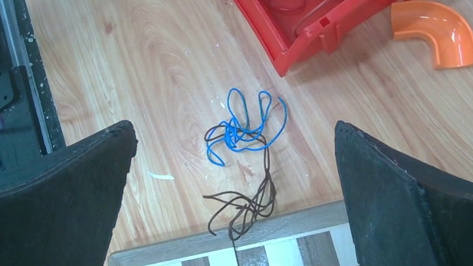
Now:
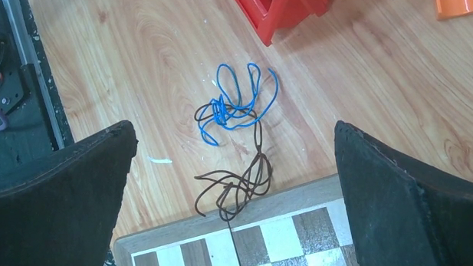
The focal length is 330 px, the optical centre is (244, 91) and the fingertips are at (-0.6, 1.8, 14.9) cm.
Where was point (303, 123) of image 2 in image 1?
[308, 150]
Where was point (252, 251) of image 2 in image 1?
out of view
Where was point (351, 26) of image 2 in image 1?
[357, 66]
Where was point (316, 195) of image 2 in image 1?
[320, 220]
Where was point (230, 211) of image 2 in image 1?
[237, 230]
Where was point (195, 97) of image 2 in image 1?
[203, 117]
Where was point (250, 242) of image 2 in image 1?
[254, 262]
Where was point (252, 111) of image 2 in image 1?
[261, 136]
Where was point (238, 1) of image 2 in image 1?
[256, 32]
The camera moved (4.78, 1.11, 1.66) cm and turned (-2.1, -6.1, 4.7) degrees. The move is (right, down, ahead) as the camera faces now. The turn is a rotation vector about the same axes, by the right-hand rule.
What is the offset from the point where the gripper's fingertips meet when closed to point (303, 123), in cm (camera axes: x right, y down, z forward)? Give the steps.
Match in image 1: (308, 150)
Lens distortion: small
With the camera's turn undone = (308, 150) rotated by (2.1, 6.1, -4.7) degrees = (349, 132)
Disparity in x = 349 - 303 = 46 px
Pixels from centre = 349 - 244 = 105 px
Depth = (focal length * move right - pixels from centre * move ahead) / disparity = (330 * 4.78 - 105 * 1.66) / 46 = (1577.4 - 174.3) / 46 = 1403.1 / 46 = 30.5 cm
Right of the camera = (x - centre x) * depth / focal length = (303 - 244) * 30.5 / 330 = 5.5 cm
Down from the camera = (y - centre y) * depth / focal length = (123 - 91) * 30.5 / 330 = 3.0 cm
From the fingertips = (right, down, depth) - fingertips = (5.5, 3.0, 30.5) - (-0.6, 1.8, 14.9) = (6.1, 1.2, 15.6) cm
Would the fingertips close on that exact spot? no
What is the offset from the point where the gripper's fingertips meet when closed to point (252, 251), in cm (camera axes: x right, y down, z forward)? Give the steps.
Match in image 1: out of view, so can't triangulate
Depth by eye: about 27.9 cm
Right of the camera: about 0.7 cm
Down from the camera: about 13.7 cm
From the fingertips = (right, down, depth) - fingertips = (0.7, 13.7, 27.9) - (-0.6, 1.8, 14.9) = (1.3, 11.9, 13.0) cm
Would the fingertips close on that exact spot? no
